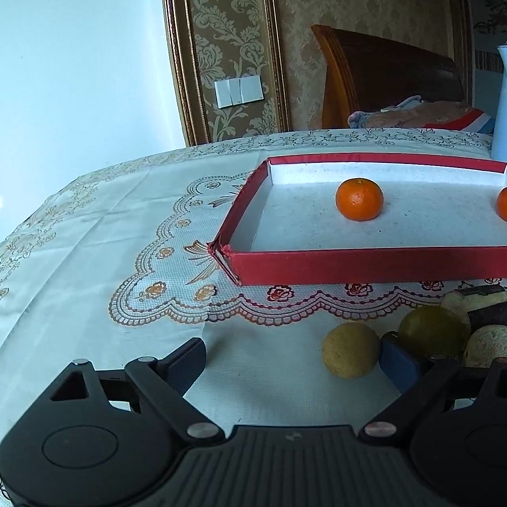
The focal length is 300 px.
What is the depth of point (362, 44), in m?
1.103
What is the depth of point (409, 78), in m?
1.392
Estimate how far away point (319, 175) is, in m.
0.342
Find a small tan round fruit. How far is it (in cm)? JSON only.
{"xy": [350, 347], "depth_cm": 13.9}
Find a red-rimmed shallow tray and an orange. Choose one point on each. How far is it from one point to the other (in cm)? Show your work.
Red-rimmed shallow tray: pixel (438, 228), depth ≈ 24.9 cm
Orange: pixel (359, 197), depth ≈ 25.1 cm
Gap across the image ≈ 7.7 cm
Depth gap = 25.1 - 24.9 = 0.2 cm
Distance = √(gap across the image² + depth gap²) = √(7.7² + 0.2²) = 7.7 cm
